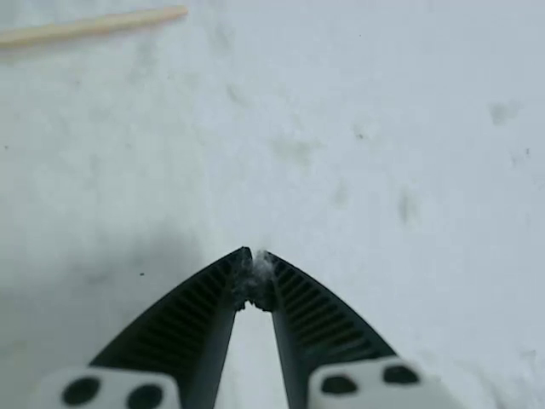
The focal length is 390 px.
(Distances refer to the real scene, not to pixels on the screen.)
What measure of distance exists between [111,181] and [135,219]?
1.5 centimetres

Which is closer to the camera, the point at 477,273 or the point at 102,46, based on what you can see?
the point at 102,46

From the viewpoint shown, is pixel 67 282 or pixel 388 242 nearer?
pixel 67 282

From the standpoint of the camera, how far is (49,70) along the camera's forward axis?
127 millimetres

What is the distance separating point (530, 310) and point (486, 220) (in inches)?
1.82

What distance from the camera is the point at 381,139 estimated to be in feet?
0.543

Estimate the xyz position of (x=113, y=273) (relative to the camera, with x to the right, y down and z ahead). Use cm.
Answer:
(-4.9, 2.4, 12.3)

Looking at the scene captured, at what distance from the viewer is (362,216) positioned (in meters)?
0.157

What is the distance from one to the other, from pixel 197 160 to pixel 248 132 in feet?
0.075

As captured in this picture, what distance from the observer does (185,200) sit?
0.134 m

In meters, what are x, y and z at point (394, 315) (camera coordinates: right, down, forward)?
(0.050, 0.046, 0.154)

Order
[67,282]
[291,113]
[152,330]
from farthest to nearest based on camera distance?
[291,113], [67,282], [152,330]

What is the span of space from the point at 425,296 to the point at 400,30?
119mm

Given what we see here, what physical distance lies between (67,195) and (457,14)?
0.640 ft

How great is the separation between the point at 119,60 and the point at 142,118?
0.022 metres

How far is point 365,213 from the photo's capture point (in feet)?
0.516

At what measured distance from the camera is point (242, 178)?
0.143 meters

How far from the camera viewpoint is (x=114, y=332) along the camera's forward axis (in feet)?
0.396

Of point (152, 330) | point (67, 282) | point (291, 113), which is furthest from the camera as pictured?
point (291, 113)

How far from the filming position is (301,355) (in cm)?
8.8

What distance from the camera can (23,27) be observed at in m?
0.126

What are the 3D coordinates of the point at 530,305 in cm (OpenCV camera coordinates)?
(12.0, 4.9, 17.7)
